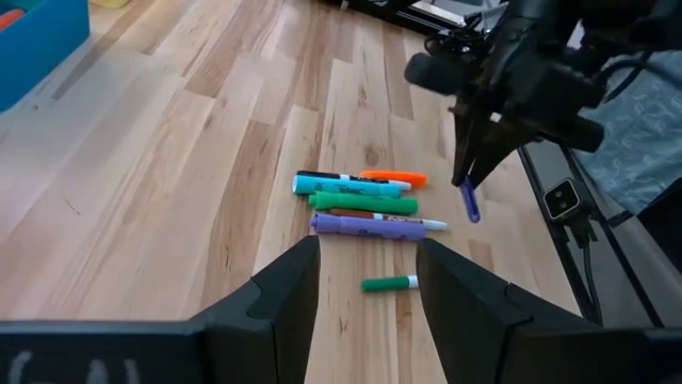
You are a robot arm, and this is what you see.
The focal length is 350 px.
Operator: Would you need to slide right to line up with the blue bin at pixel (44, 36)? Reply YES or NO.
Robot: NO
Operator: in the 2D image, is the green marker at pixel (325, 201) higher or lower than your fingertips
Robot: In the 2D image, the green marker at pixel (325, 201) appears higher than the fingertips.
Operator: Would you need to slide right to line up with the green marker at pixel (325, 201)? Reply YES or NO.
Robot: NO
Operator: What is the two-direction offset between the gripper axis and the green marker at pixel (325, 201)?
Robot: Shift 2.9 centimeters left and 7.0 centimeters down.
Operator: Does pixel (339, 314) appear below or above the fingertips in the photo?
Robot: Pixel (339, 314) appears below the fingertips in the photo.
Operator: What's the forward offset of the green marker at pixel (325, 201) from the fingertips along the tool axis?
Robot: 23.1 centimeters forward.
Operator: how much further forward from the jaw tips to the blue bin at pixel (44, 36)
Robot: About 26.7 centimeters along the axis.
